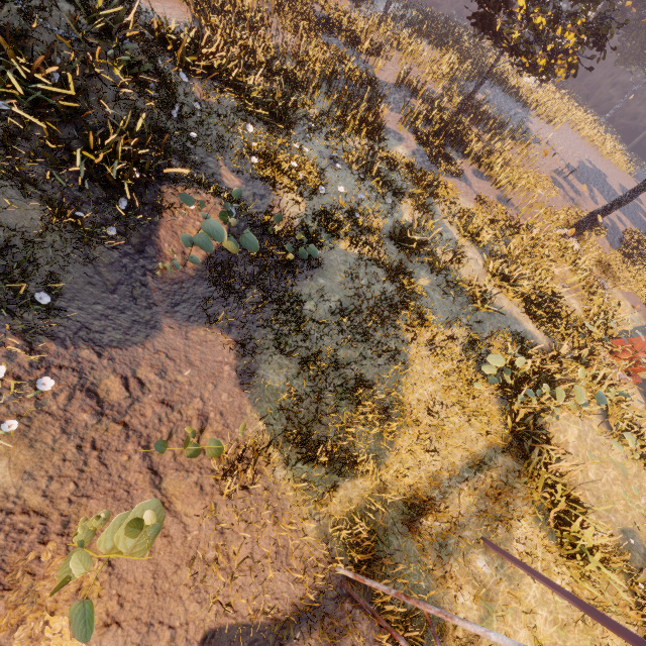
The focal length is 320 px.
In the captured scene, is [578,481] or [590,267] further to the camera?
[590,267]

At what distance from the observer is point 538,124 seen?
103 ft

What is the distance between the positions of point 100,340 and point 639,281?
29.5 metres

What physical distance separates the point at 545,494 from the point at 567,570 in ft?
4.72

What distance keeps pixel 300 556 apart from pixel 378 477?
2.45m

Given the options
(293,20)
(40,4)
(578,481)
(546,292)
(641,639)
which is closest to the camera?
(641,639)

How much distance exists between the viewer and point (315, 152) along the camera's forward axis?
13.5 metres

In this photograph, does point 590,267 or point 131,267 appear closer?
point 131,267

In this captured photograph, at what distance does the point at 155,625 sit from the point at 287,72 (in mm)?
20189

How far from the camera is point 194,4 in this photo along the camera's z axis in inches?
655

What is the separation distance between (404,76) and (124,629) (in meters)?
28.4

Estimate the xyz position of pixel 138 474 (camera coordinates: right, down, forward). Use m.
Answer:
(-3.23, 2.67, 5.67)

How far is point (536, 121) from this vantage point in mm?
31750

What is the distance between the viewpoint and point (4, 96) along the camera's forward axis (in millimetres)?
6160

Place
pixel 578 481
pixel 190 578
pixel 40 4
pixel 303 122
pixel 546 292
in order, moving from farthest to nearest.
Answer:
1. pixel 546 292
2. pixel 303 122
3. pixel 578 481
4. pixel 40 4
5. pixel 190 578

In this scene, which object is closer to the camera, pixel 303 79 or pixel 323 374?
pixel 323 374

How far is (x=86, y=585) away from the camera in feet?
15.6

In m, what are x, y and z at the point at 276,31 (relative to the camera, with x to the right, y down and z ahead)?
(-2.70, -16.78, 18.61)

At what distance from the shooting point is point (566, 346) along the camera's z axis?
1215cm

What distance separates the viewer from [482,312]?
1211cm

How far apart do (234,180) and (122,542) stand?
393 inches

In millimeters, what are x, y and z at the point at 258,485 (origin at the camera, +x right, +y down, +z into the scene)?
(-1132, 2862, 5707)

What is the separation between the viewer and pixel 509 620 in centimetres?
620
